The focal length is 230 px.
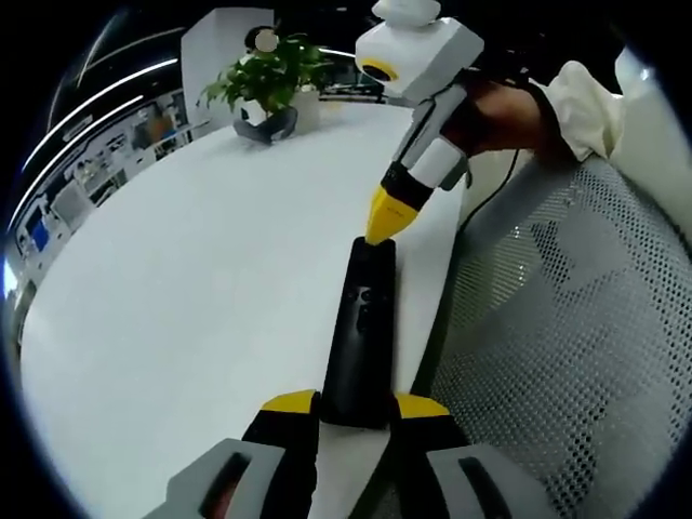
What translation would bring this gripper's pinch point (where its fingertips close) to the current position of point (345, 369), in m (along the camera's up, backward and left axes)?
(0.003, 0.012, 0.003)

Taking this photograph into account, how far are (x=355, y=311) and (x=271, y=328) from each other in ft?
0.219

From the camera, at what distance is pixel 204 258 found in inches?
7.96

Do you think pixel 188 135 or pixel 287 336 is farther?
pixel 188 135

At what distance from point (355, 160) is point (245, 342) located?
0.342 metres

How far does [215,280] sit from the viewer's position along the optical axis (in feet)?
0.601

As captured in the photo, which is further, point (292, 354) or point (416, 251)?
point (416, 251)

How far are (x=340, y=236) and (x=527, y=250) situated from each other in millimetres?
169

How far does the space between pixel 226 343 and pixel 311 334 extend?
0.067m

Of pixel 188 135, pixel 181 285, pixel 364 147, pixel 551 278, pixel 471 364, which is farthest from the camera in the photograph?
pixel 188 135

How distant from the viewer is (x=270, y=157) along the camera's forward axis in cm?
39.1

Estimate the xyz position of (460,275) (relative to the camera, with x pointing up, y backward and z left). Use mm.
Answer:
(2, -192, -93)

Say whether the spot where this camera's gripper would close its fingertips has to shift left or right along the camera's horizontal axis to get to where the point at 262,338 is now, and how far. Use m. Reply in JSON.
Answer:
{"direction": "left", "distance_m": 0.065}

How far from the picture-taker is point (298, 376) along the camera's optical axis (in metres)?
0.133

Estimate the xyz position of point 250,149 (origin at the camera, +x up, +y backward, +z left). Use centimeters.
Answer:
(30.9, -44.8, 25.9)

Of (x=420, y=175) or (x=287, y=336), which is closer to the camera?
(x=420, y=175)

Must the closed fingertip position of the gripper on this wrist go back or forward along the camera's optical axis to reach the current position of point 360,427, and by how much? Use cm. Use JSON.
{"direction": "back", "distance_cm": 2.4}

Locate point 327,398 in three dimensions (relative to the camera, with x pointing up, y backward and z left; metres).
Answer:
(-0.062, -0.105, 0.015)

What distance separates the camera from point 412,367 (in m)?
0.138

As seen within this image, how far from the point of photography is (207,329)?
15.1 centimetres

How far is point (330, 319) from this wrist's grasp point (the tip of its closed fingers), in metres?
0.046

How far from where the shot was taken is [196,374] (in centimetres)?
12.5

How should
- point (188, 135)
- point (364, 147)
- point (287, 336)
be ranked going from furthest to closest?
point (188, 135) → point (364, 147) → point (287, 336)

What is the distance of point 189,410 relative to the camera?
0.107 meters

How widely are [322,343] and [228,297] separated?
9.3cm

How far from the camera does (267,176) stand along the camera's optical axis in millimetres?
325

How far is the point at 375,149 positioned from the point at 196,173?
39.9 centimetres
